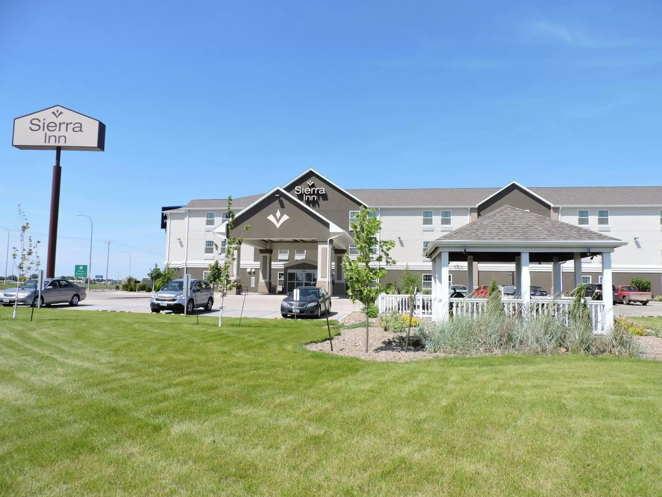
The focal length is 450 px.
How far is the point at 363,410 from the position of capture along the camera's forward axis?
20.2 ft

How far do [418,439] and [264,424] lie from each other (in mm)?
1853

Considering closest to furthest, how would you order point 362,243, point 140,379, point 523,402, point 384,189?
point 523,402 < point 140,379 < point 362,243 < point 384,189

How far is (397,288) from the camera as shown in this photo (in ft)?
118

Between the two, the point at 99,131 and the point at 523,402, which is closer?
the point at 523,402

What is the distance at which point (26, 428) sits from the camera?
17.0 feet

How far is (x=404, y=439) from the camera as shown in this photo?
5.13 m

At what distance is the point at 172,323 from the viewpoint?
16453 mm

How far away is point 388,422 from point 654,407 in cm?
372

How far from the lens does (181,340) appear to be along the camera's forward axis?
12320 millimetres

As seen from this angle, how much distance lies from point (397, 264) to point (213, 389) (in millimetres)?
37420

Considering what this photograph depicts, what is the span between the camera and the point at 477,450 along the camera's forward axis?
15.8ft

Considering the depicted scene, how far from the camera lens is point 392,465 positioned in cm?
443

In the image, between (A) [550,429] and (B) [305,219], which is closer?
(A) [550,429]

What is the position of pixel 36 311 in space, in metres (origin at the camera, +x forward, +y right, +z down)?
(20.28, -13.14, 2.82)

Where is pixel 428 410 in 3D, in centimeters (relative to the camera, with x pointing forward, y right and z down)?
(615, 131, 219)

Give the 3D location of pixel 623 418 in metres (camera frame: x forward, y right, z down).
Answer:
(5.77, 3.71, 2.15)

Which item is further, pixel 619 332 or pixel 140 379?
pixel 619 332

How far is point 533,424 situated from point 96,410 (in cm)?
552

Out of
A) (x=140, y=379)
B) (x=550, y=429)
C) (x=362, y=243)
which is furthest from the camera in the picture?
(x=362, y=243)

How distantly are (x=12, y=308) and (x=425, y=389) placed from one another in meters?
23.0

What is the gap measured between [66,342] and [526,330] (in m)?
11.4

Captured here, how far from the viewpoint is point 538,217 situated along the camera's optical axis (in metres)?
16.5
